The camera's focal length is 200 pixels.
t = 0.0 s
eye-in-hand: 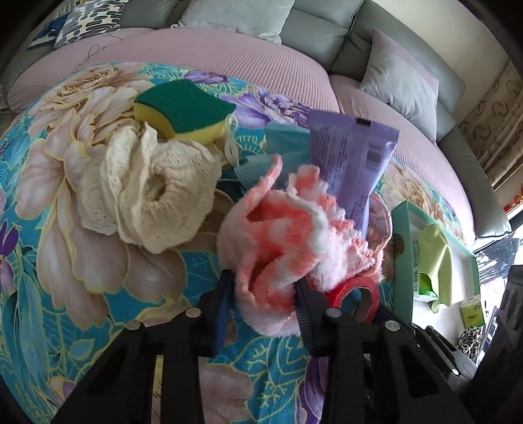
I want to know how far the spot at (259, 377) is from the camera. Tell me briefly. It's 10.7 cm away.
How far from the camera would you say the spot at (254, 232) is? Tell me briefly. 10.2 cm or so.
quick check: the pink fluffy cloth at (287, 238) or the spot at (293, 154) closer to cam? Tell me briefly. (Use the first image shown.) It's the pink fluffy cloth at (287, 238).
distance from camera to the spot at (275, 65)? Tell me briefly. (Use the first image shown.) Approximately 34.0 cm.
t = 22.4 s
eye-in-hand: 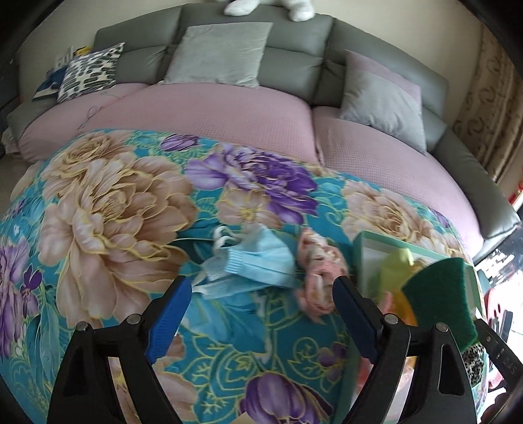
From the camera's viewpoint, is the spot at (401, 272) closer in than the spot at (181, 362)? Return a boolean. False
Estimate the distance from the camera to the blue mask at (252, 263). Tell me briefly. Approximately 16.1 cm.
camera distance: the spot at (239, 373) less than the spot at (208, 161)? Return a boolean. True
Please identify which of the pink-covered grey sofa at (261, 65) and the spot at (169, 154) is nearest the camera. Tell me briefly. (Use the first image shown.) Looks like the spot at (169, 154).
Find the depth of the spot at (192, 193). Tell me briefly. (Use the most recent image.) Estimated at 25.3 cm.
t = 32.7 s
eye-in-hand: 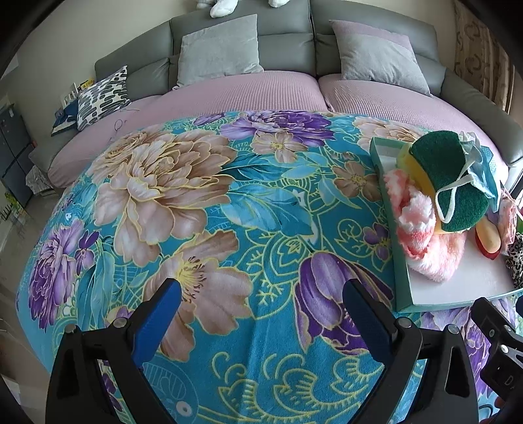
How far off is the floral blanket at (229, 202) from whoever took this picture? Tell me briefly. The depth is 22.3 cm.
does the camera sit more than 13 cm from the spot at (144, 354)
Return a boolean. False
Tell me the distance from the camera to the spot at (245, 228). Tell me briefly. Its depth is about 20.2 cm.
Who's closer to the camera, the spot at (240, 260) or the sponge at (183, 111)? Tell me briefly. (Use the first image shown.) The spot at (240, 260), it seems.
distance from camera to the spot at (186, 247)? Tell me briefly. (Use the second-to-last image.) It's roughly 20.3 cm from the lens.
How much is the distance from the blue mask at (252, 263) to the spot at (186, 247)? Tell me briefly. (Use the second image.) Straight line: 8.4 cm.
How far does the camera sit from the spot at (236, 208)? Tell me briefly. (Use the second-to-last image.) 25.0 cm or so.
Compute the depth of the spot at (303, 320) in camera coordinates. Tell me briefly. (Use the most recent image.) Its depth is about 14.5 cm.
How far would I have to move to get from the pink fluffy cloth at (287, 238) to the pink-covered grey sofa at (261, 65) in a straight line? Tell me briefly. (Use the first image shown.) roughly 40.5 cm
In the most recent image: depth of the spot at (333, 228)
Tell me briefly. I'd estimate 19.0 cm.
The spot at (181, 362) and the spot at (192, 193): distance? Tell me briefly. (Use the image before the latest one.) ~20.1 cm
